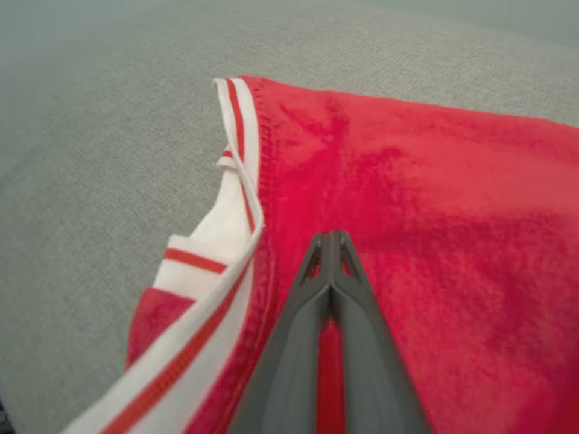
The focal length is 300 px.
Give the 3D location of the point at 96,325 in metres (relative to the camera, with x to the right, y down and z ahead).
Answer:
(-0.084, 0.048, 0.137)

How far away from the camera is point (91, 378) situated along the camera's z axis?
0.409 feet

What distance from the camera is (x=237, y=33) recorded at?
0.299 m

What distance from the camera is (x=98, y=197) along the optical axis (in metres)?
0.181

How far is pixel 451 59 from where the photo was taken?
8.57 inches

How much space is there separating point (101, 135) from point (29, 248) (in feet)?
0.282

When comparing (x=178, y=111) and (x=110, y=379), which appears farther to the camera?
(x=178, y=111)

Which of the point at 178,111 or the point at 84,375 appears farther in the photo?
the point at 178,111

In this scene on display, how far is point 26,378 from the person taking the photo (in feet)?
0.435

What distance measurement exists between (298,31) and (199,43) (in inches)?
3.78

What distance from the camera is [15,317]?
0.498 feet

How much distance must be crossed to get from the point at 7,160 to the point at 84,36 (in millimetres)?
234

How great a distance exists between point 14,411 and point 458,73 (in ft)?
1.011

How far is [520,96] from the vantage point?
0.579ft

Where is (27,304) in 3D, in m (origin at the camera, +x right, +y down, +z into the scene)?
(-0.129, 0.043, 0.154)

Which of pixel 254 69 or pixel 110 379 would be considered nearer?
pixel 110 379

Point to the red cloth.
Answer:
(477, 211)

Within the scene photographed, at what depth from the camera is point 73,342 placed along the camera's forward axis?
136 mm
